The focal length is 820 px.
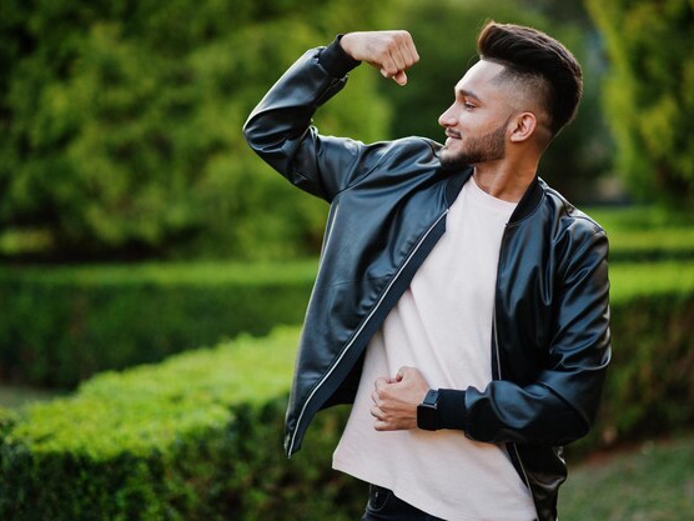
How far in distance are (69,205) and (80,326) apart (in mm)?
1669

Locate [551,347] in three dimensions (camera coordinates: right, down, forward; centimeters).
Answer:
(60, 26, 242)

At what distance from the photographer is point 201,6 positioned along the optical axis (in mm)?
10211

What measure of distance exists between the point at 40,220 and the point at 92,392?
653 cm

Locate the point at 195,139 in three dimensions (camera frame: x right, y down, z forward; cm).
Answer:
(-189, -151, 1015)

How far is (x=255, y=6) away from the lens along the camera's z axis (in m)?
10.8

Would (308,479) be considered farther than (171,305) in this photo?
No

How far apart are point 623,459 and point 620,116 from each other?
26.1 ft

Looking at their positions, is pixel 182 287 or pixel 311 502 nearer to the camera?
pixel 311 502

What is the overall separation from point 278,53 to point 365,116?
1.83 meters

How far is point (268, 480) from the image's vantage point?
4.27 metres

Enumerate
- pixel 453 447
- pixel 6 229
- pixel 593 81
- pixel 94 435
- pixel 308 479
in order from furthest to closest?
pixel 593 81, pixel 6 229, pixel 308 479, pixel 94 435, pixel 453 447

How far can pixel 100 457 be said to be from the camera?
3377 mm

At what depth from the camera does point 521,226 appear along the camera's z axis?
247cm

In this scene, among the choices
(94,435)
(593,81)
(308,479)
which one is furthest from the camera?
(593,81)

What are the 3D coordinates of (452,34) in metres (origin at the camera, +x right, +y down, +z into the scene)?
(2.76, -5.91, 21.36)

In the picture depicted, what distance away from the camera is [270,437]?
430 centimetres

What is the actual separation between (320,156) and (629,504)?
4.11 m

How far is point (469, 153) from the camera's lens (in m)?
2.49

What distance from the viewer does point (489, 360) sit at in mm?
2463

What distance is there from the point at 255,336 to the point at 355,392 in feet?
21.1

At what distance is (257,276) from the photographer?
899 cm

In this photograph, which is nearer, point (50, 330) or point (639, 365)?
point (639, 365)
